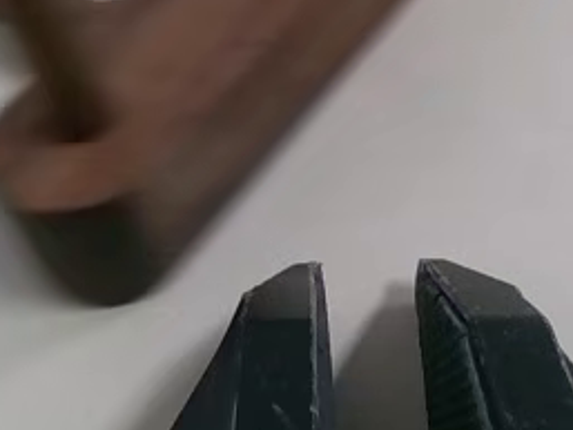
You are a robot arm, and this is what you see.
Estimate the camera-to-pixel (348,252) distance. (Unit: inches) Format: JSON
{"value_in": 4.4}
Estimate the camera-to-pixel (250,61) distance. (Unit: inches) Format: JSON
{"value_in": 4.4}
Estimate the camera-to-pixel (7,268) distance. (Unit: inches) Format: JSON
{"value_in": 4.6}
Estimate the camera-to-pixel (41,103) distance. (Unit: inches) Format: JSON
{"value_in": 4.2}
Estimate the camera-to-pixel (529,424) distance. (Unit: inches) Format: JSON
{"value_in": 2.7}
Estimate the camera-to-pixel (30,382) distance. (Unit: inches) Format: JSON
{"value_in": 4.2}
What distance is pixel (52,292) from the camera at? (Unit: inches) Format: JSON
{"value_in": 4.5}
